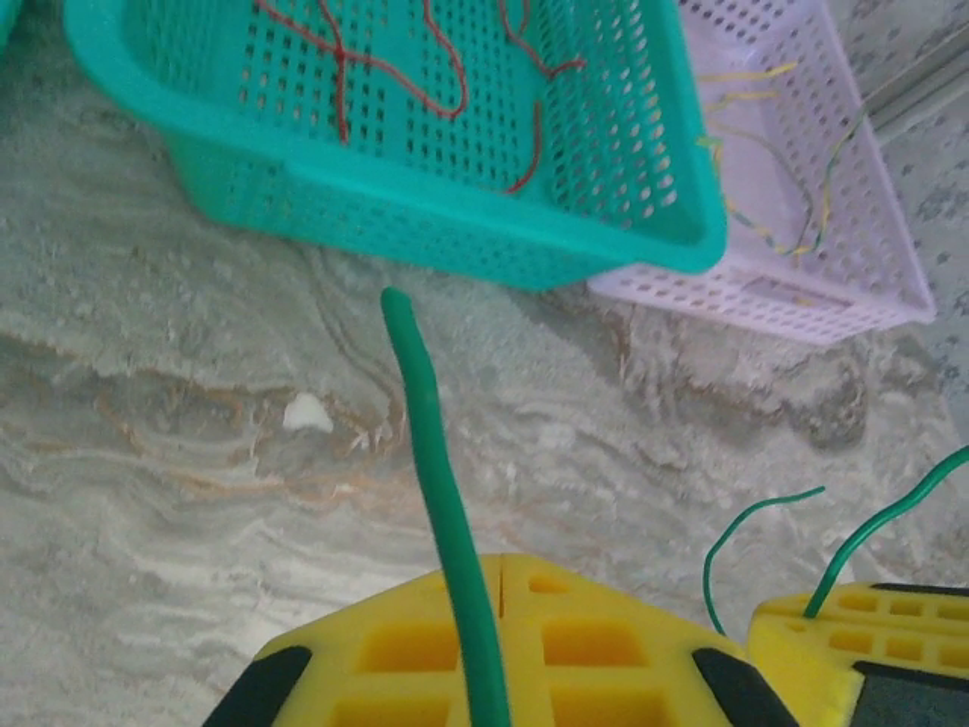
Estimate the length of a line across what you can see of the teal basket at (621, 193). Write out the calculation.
True size: about 24.0 cm
Edges: (168, 145), (701, 145)
Apparent size = 701 - 168 = 533 px
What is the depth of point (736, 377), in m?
0.414
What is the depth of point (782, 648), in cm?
16.2
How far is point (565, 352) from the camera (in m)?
0.347
